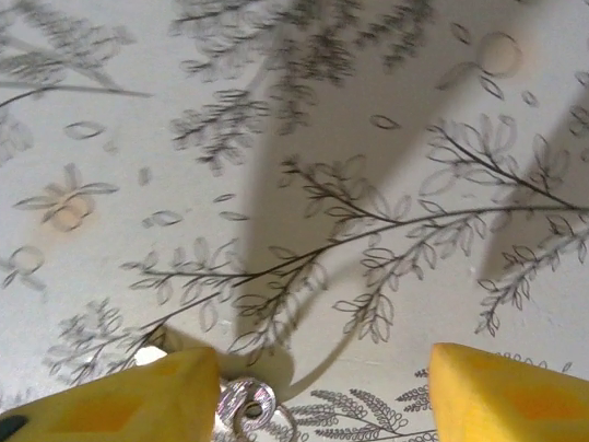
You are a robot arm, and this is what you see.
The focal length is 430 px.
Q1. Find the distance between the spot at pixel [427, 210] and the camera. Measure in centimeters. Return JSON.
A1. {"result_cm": 9.3}

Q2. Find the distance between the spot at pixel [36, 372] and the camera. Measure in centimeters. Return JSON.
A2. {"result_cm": 9.9}

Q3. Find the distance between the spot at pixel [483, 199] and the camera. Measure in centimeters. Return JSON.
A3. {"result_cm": 9.3}

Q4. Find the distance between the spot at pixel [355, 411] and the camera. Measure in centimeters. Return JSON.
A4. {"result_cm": 10.5}

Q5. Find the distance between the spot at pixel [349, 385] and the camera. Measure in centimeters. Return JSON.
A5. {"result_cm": 10.3}

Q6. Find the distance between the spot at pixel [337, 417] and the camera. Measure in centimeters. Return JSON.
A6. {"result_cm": 10.5}

